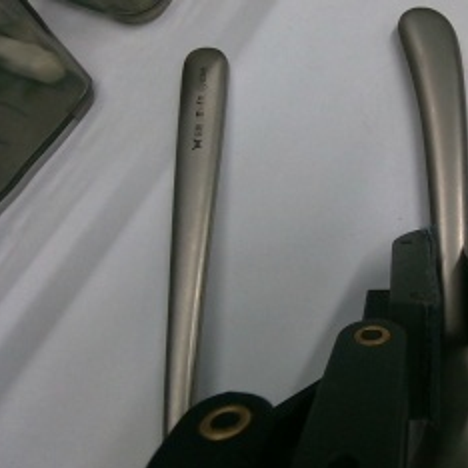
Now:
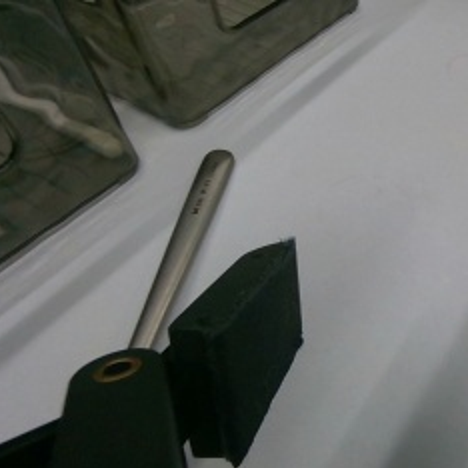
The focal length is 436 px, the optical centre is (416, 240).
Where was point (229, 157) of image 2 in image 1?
[218, 57]
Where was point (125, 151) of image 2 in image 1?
[67, 69]
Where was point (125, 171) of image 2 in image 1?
[77, 99]
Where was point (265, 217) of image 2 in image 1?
[292, 136]
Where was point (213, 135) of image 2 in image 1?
[185, 27]
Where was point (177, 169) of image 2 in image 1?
[150, 85]
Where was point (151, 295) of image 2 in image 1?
[172, 271]
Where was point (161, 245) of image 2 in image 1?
[163, 198]
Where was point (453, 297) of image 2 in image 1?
out of view
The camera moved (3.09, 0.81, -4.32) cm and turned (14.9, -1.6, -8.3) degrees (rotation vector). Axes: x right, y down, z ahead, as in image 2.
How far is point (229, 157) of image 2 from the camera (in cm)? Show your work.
Match in image 1: (218, 57)
Lens distortion: small
Corrected for the turn = (218, 57) rotated by (-14.9, 1.6, 8.3) degrees = (265, 158)
Shift in x = 265 − 229 = 36 px
Pixels from centre = 265 − 416 = -151 px
Depth = (focal length × move right − pixels from centre × move ahead) / shift = (436 × 3.09 − (-151) × (-4.32)) / 36 = (1347.24 − 652.32) / 36 = 694.92 / 36 = 19.3 cm
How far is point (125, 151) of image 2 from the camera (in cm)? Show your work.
Match in image 1: (67, 69)
Lens distortion: small
Corrected for the turn = (67, 69) rotated by (-14.9, 1.6, 8.3) degrees = (129, 150)
Shift in x = 129 − 125 = 4 px, too small to triangulate
Estimated depth ≈ 17.3 cm
